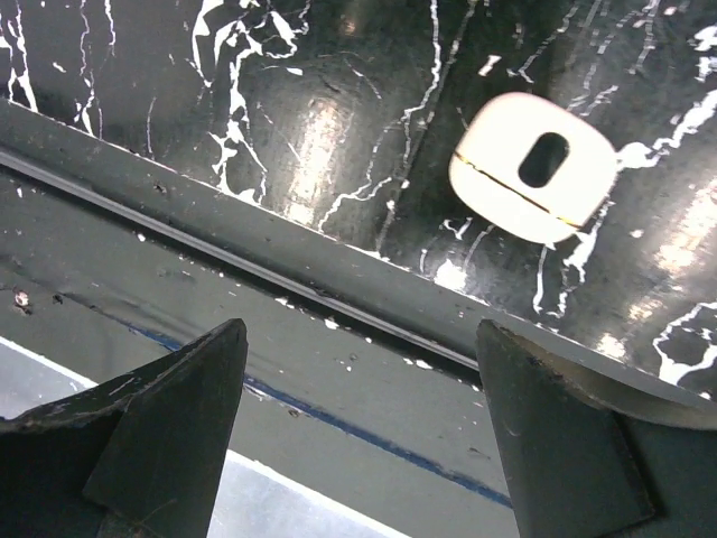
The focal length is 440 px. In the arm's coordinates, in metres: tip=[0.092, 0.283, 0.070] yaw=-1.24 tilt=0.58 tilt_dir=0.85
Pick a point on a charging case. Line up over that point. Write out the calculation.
Charging case: at (533, 168)
Where the gripper would land: (399, 269)
Offset right in the image ≈ 0.052 m
Offset up in the image ≈ 0.050 m
Image right, in the arm's axes = (cos(yaw), sin(yaw)) = (cos(-1.24), sin(-1.24)) = (0.325, -0.946)
Image up, in the arm's axes = (-sin(yaw), cos(yaw)) = (0.946, 0.325)
Move = offset right × image right + offset up × image up = 0.052 × (0.325, -0.946) + 0.050 × (0.946, 0.325) = (0.064, -0.033) m
New position = tip + move = (0.092, 0.283) + (0.064, -0.033) = (0.156, 0.250) m
Length of the move = √(0.064² + (-0.033)²) = 0.072 m
Lined up already (within 0.02 m)? 0.072 ≥ 0.02, so no
